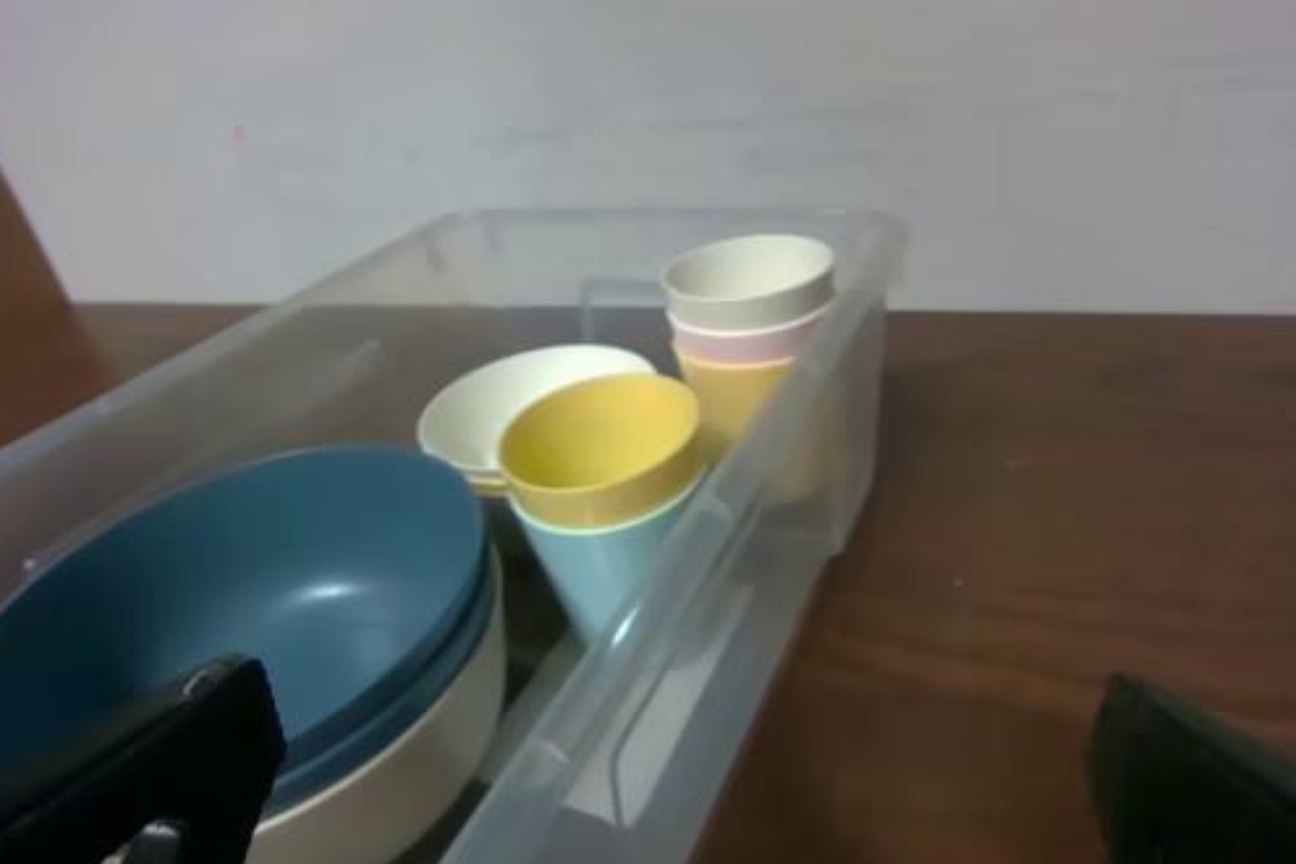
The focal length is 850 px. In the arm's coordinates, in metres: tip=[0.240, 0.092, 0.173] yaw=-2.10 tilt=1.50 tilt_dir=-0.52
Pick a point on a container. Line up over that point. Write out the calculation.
Container: pixel (501, 284)
Spot straight below the gripper: below the image
Error right in the image ≈ -0.118 m
Error up in the image ≈ 0.415 m
Image right, in the arm's axes = (cos(yaw), sin(yaw)) = (cos(-2.10), sin(-2.10)) = (-0.505, -0.863)
Image up, in the arm's axes = (-sin(yaw), cos(yaw)) = (0.863, -0.505)
Move = error right × image right + error up × image up = -0.118 × (-0.505, -0.863) + 0.415 × (0.863, -0.505) = (0.418, -0.108) m
Goal = tip + move = (0.240, 0.092) + (0.418, -0.108) = (0.658, -0.016) m
Distance to move = √(0.418² + (-0.108)²) = 0.432 m
Already lined up (within 0.02 m)? 0.432 ≥ 0.02, so no
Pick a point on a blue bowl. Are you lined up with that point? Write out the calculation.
Blue bowl: pixel (302, 564)
Spot straight below the gripper: below the image
Error right in the image ≈ -0.179 m
Error up in the image ≈ 0.215 m
Image right, in the arm's axes = (cos(yaw), sin(yaw)) = (cos(-2.10), sin(-2.10)) = (-0.505, -0.863)
Image up, in the arm's axes = (-sin(yaw), cos(yaw)) = (0.863, -0.505)
Move = error right × image right + error up × image up = -0.179 × (-0.505, -0.863) + 0.215 × (0.863, -0.505) = (0.276, 0.046) m
Goal = tip + move = (0.240, 0.092) + (0.276, 0.046) = (0.516, 0.138) m
Distance to move = √(0.276² + 0.046²) = 0.280 m
Lined up (within 0.02 m)? 0.280 ≥ 0.02, so no
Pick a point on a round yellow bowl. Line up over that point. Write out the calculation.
Round yellow bowl: pixel (600, 454)
Spot straight below the gripper: below the image
Error right in the image ≈ -0.044 m
Error up in the image ≈ 0.213 m
Image right, in the arm's axes = (cos(yaw), sin(yaw)) = (cos(-2.10), sin(-2.10)) = (-0.505, -0.863)
Image up, in the arm's axes = (-sin(yaw), cos(yaw)) = (0.863, -0.505)
Move = error right × image right + error up × image up = -0.044 × (-0.505, -0.863) + 0.213 × (0.863, -0.505) = (0.206, -0.070) m
Goal = tip + move = (0.240, 0.092) + (0.206, -0.070) = (0.446, 0.022) m
Distance to move = √(0.206² + (-0.070)²) = 0.218 m
Already lined up (within 0.02 m)? 0.218 ≥ 0.02, so no
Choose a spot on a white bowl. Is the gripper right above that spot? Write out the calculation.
White bowl: pixel (488, 394)
Spot straight below the gripper: below the image
Error right in the image ≈ -0.117 m
Error up in the image ≈ 0.324 m
Image right, in the arm's axes = (cos(yaw), sin(yaw)) = (cos(-2.10), sin(-2.10)) = (-0.505, -0.863)
Image up, in the arm's axes = (-sin(yaw), cos(yaw)) = (0.863, -0.505)
Move = error right × image right + error up × image up = -0.117 × (-0.505, -0.863) + 0.324 × (0.863, -0.505) = (0.339, -0.063) m
Goal = tip + move = (0.240, 0.092) + (0.339, -0.063) = (0.579, 0.029) m
Distance to move = √(0.339² + (-0.063)²) = 0.345 m
Lined up (within 0.02 m)? 0.345 ≥ 0.02, so no
